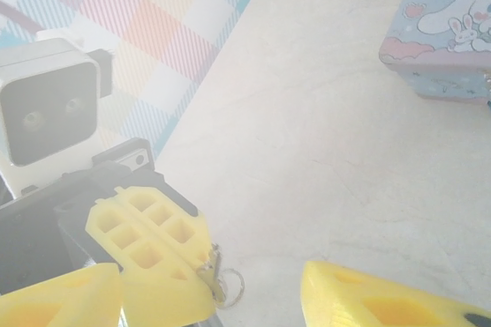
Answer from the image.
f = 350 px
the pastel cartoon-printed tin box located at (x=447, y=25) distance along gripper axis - 0.213 m
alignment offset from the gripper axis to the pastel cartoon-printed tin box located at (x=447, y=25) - right 0.185 m; up 0.042 m
